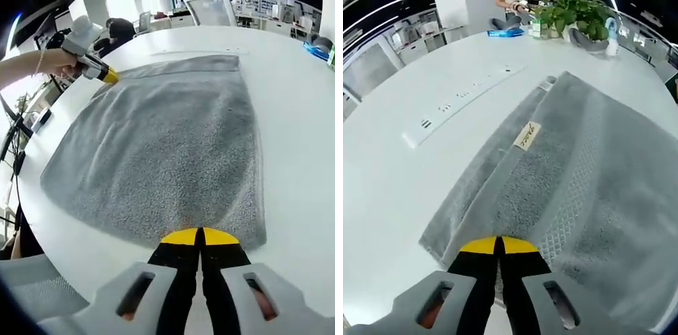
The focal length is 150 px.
Where along the depth axis is the towel near (167, 146), counting from the camera?
a. 154 millimetres
b. 277 millimetres
c. 500 millimetres
=> a
How far away from the viewer does the spot at (182, 170) sit?
a. 88 millimetres
b. 136 millimetres
c. 37 millimetres
d. 57 millimetres
=> b
Which has the lower depth value, the spot at (78, 136) or the spot at (272, 164)?
a. the spot at (272, 164)
b. the spot at (78, 136)
=> a
What's the depth of the spot at (186, 178) in this frame?
a. 131 millimetres
b. 500 millimetres
c. 976 millimetres
d. 256 millimetres
=> a
Has the spot at (247, 206) got more than 60 millimetres of space between it and the camera?
a. Yes
b. No
=> a
How far is the spot at (274, 257) from where the picture was taken?
a. 86 millimetres
b. 35 millimetres
c. 55 millimetres
=> a
